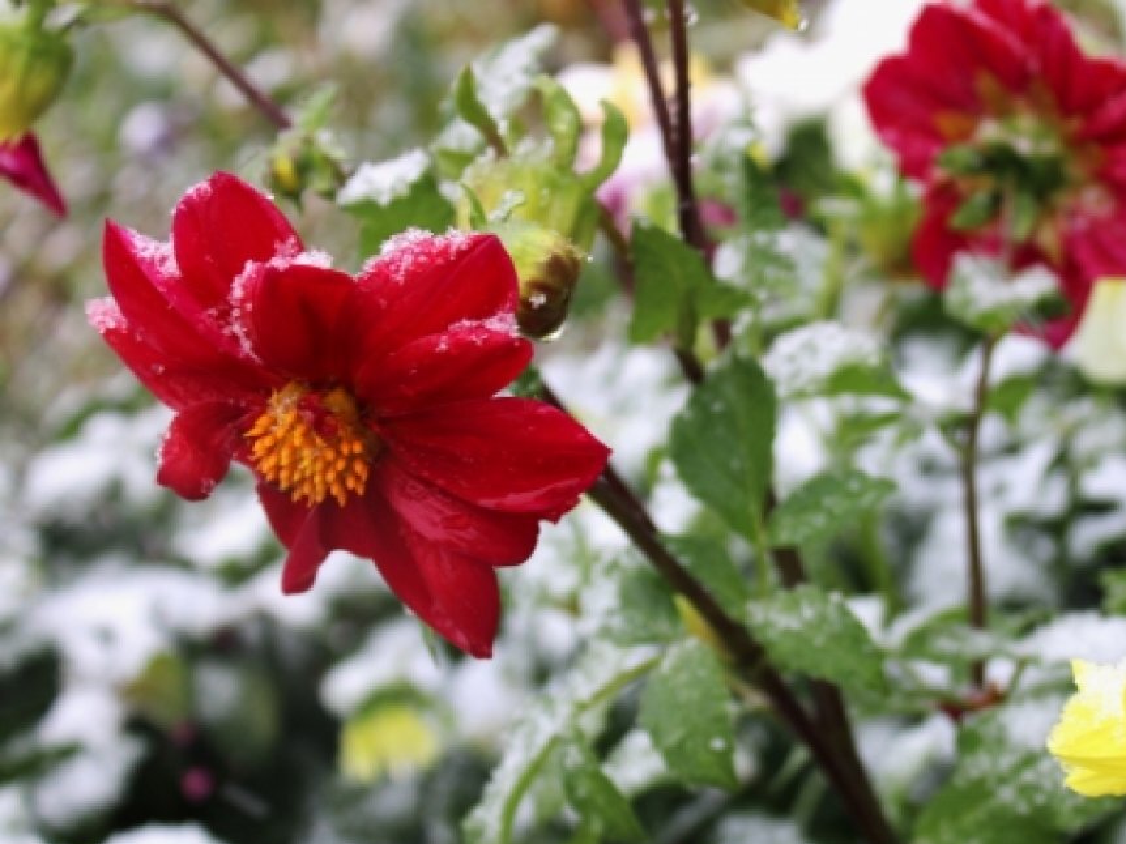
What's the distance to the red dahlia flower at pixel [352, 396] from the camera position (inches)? 14.4 in
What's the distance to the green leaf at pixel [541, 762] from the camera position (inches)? 16.3 in
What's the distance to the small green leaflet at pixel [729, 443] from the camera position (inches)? 16.4 in
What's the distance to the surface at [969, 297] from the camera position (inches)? 18.2 in
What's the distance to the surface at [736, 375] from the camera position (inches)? 16.4 in
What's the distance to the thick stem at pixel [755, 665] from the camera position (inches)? 16.8 in
